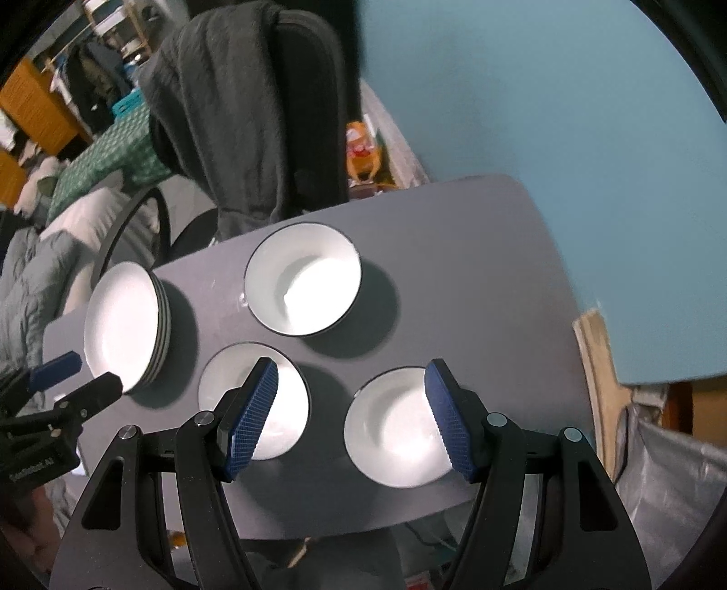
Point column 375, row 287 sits 298 millimetres from the camera.
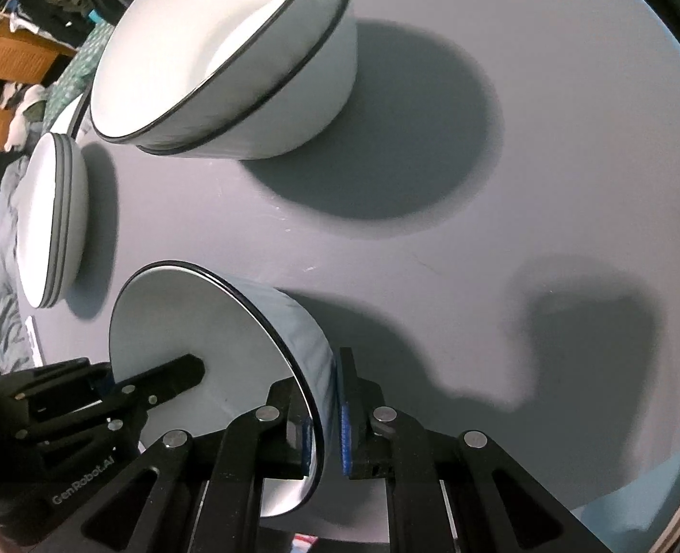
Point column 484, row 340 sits 116 millimetres from the camera.
